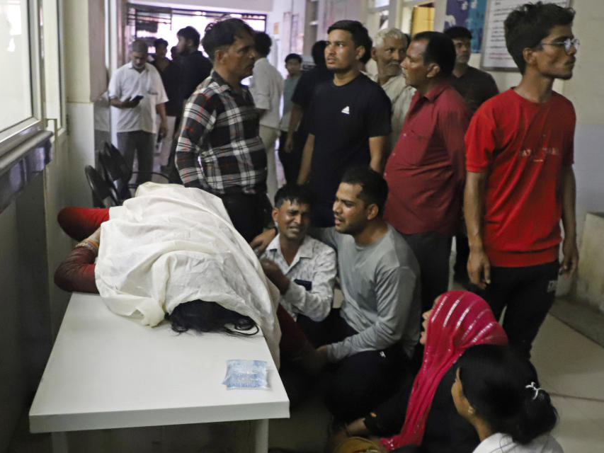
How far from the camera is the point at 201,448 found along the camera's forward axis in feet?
6.85

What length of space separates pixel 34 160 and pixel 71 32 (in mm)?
1858

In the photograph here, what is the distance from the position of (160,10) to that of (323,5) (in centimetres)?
404

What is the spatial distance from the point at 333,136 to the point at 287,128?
2.22 meters

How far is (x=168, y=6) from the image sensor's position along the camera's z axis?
11425 mm

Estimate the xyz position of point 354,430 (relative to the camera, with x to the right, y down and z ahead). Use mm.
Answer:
(177, 689, 2106)

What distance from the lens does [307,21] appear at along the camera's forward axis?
31.0 ft

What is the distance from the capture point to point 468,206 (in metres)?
2.23

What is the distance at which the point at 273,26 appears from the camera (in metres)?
11.5

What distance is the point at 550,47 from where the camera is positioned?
2.08 m

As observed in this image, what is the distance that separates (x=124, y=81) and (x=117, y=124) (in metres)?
0.36

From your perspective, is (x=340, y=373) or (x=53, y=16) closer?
(x=340, y=373)

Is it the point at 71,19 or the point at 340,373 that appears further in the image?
the point at 71,19

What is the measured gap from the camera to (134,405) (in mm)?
1235

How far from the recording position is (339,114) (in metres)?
2.87

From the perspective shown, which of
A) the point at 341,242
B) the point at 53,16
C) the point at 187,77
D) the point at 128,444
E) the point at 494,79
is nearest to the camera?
the point at 128,444

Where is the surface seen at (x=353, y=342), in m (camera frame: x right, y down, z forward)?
(0.19, 0.42, 2.28)

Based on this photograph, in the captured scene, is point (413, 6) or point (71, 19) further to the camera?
point (413, 6)

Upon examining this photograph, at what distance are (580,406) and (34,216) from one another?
228cm

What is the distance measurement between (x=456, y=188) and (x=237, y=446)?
4.28ft

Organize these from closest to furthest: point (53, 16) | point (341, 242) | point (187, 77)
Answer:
point (341, 242), point (53, 16), point (187, 77)

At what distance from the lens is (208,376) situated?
137 centimetres

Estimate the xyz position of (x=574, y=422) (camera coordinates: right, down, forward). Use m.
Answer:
(1.07, 0.77, 2.47)
